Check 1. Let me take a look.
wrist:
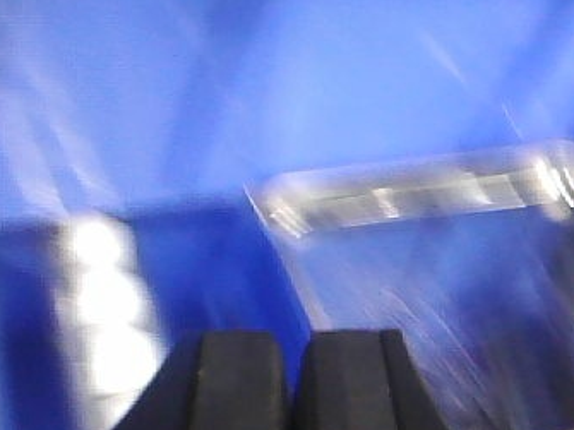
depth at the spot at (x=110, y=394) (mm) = 374
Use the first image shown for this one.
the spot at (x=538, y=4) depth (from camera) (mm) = 412
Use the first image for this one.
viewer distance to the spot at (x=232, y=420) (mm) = 94
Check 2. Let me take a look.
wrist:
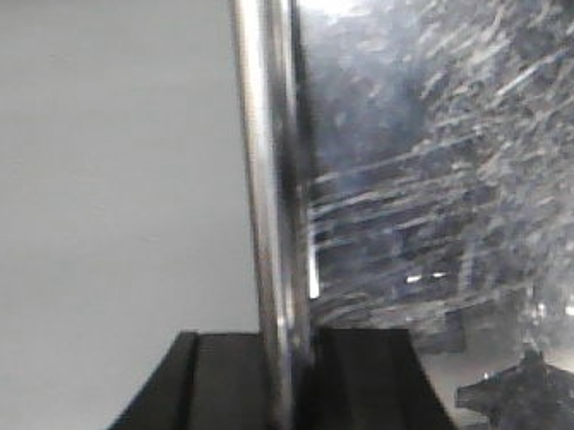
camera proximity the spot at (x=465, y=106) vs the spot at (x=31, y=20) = spot at (x=465, y=106)
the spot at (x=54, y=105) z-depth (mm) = 1739
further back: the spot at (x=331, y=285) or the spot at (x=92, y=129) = spot at (x=92, y=129)
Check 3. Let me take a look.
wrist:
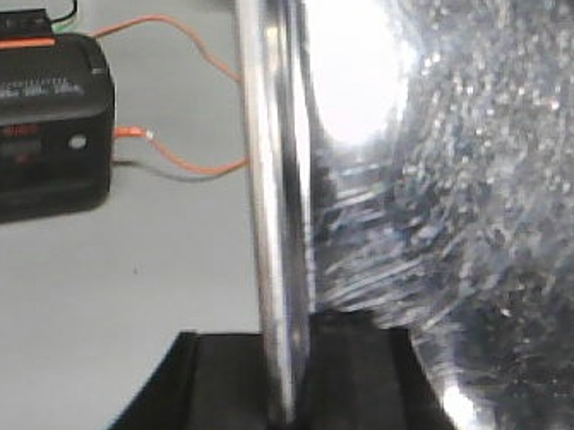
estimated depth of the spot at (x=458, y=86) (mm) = 168
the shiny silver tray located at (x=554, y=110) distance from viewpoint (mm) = 171
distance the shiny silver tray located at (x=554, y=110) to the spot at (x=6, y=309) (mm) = 1332
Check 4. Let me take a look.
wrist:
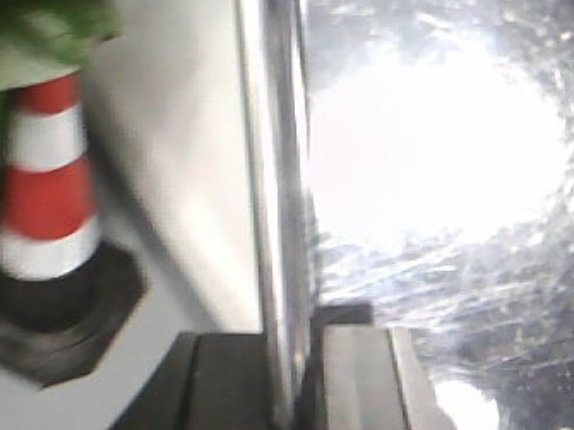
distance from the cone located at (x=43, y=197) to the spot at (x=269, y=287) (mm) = 1127
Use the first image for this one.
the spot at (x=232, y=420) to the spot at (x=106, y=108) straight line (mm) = 275
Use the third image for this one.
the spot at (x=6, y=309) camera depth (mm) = 1389
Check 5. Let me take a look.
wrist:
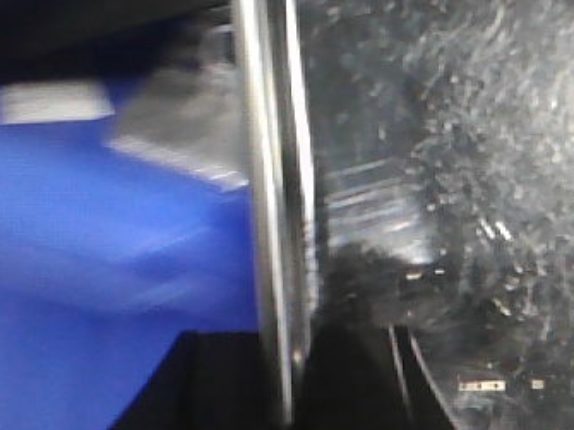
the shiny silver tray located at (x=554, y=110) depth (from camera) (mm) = 172
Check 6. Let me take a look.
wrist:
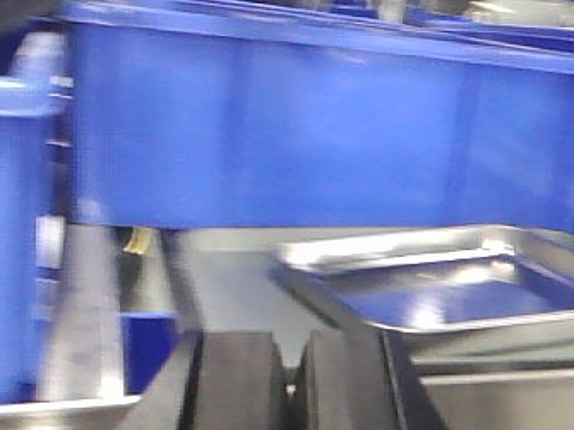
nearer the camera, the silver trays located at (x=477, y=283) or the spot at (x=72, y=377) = spot at (x=72, y=377)
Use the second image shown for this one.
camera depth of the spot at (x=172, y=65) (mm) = 1840
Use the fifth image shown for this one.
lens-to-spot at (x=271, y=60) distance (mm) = 125
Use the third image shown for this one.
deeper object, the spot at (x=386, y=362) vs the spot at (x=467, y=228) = spot at (x=467, y=228)
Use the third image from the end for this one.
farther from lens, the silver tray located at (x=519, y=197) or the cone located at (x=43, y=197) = cone
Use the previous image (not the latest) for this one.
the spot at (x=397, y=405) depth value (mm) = 89
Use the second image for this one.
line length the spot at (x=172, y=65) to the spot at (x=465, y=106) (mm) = 1724
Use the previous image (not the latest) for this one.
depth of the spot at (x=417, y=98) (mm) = 164
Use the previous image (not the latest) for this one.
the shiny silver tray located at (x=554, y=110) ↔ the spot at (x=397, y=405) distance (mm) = 102
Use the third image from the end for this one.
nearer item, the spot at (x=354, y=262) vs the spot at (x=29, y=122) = spot at (x=354, y=262)
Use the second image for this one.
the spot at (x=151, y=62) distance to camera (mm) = 1834
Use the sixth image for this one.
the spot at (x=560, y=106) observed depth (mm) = 734
